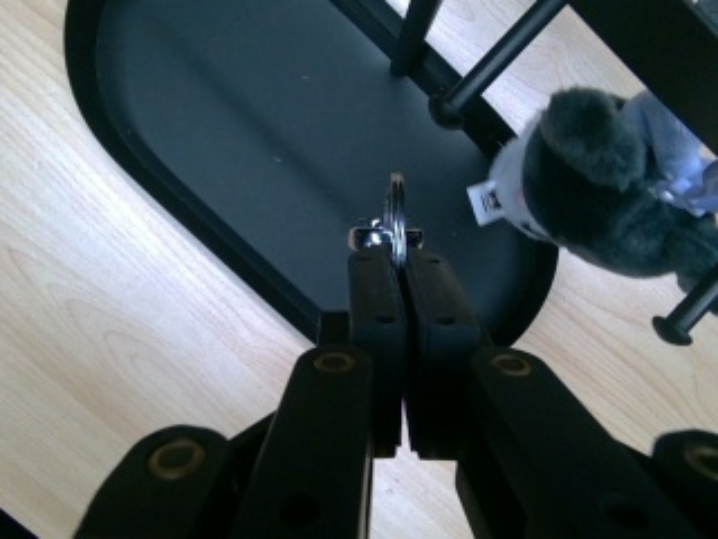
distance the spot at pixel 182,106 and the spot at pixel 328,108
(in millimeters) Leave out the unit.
83
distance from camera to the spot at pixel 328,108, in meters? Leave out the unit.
0.276
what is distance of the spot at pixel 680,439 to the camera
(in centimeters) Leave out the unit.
5.9
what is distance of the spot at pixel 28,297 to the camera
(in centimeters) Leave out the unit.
29.3
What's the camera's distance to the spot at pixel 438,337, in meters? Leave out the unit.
0.079
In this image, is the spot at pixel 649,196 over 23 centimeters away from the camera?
no
